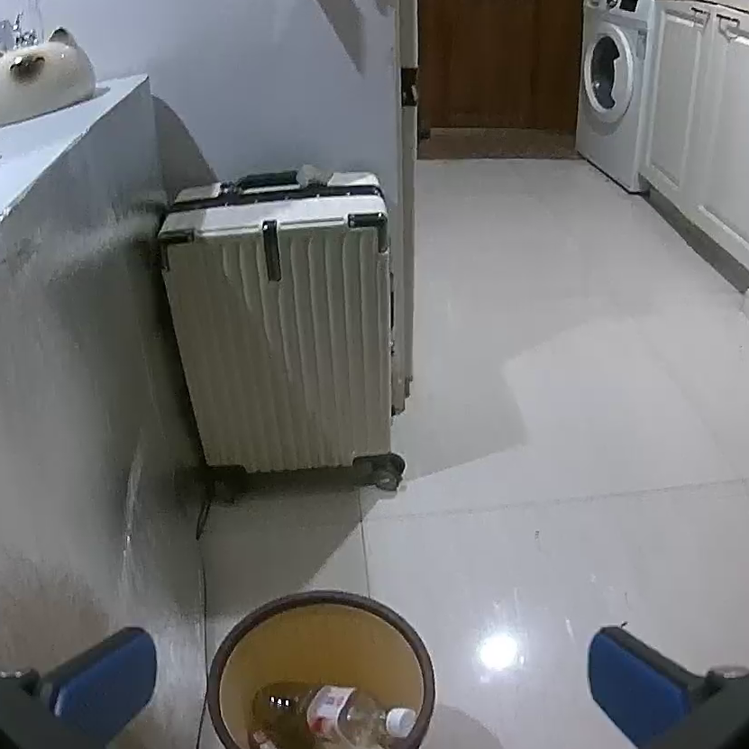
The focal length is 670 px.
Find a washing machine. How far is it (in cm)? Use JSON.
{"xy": [612, 85], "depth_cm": 230.8}
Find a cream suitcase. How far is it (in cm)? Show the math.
Position in the image: (286, 329)
Edge pixels: (175, 334), (391, 317)
Apparent span = √((391 - 175)² + (334 - 317)²) = 217 px
Real span ≈ 34.2 cm
Distance from the camera = focal length · real span / apparent span = 670 · 34.2 / 217 = 105.6 cm
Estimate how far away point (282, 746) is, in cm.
78.6
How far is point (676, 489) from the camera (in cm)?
125.0
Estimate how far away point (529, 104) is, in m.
2.856
